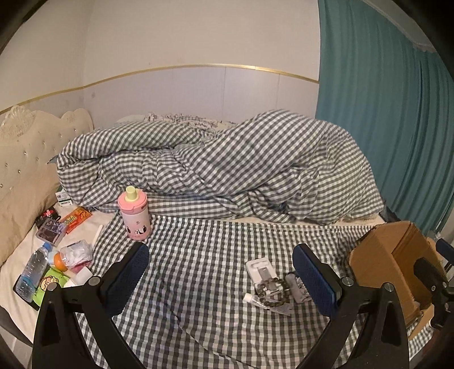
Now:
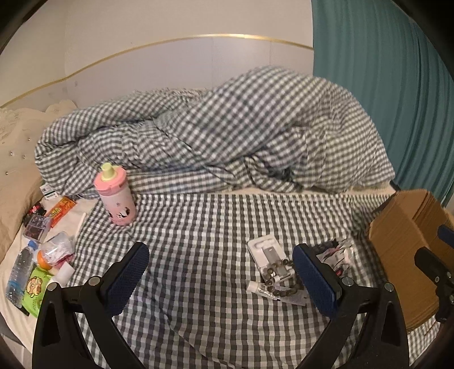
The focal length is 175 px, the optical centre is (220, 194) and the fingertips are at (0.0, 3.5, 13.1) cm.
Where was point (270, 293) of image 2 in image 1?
[261, 304]
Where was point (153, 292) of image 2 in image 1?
[166, 298]
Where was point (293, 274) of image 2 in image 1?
[282, 290]
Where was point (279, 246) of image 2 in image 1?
[271, 267]
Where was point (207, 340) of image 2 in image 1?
[210, 337]
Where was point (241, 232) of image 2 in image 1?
[241, 254]
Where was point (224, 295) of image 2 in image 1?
[224, 303]
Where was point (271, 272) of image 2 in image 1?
[264, 287]
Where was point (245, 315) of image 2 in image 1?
[241, 320]
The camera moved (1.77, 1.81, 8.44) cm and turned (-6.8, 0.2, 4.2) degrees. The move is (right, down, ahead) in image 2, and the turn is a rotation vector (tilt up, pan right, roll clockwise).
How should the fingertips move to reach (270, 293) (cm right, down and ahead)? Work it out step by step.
Same point in image 1: (261, 304)
Lens distortion: too large to triangulate
Depth ≈ 26.2 cm
Right of the camera ≈ 8.7 cm
Down from the camera ≈ 17.4 cm
From the fingertips = (right, down, depth) - fingertips = (8.7, 17.4, 26.2) - (0.0, 3.5, 13.1) = (8.7, 13.9, 13.1) cm
Would the fingertips close on that exact spot? no
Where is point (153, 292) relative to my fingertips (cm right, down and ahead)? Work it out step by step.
Same point in image 1: (166, 298)
Lens distortion: too large to triangulate
Depth ≈ 27.3 cm
Right of the camera ≈ -12.5 cm
Down from the camera ≈ 18.3 cm
From the fingertips = (right, down, depth) - fingertips = (-12.5, 18.3, 27.3) - (0.0, 3.5, 13.1) = (-12.5, 14.8, 14.2) cm
Would the fingertips close on that exact spot? no
